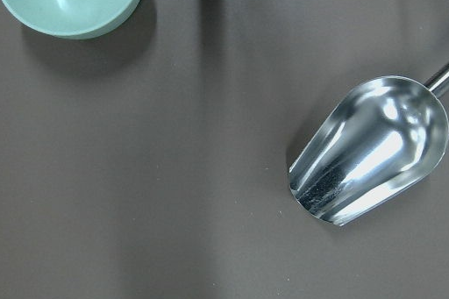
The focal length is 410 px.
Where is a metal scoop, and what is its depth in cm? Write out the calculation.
Location: (383, 139)
Edge pixels: (386, 76), (439, 161)
Span in the image = √((439 − 386)² + (161 − 76)²) = 100 px
True span ≈ 8.6 cm
Depth = focal length × true span / span in the image = 410 × 8.6 / 100 = 35.3 cm
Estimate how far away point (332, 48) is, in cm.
39.7
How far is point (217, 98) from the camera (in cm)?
39.5
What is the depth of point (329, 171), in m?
0.371
